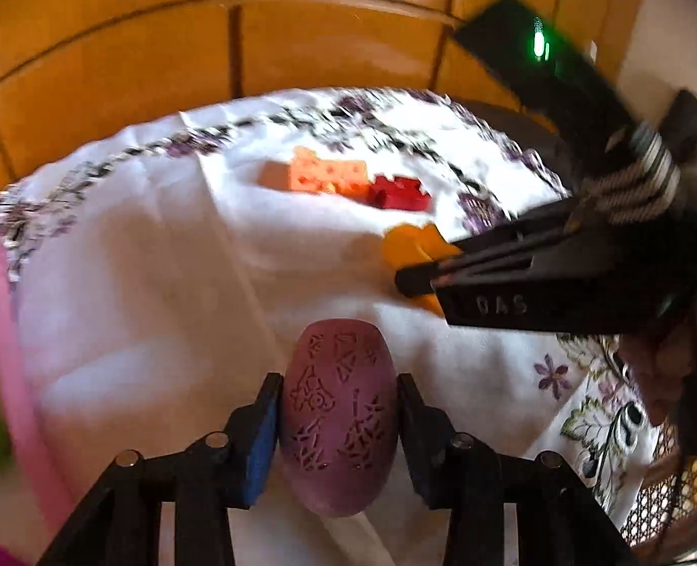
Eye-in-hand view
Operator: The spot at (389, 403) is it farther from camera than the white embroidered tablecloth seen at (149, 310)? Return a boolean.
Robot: False
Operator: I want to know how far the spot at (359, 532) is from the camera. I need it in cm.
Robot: 9.5
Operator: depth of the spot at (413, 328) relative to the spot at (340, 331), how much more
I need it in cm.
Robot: 4.8
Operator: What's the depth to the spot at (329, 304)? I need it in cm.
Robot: 16.7
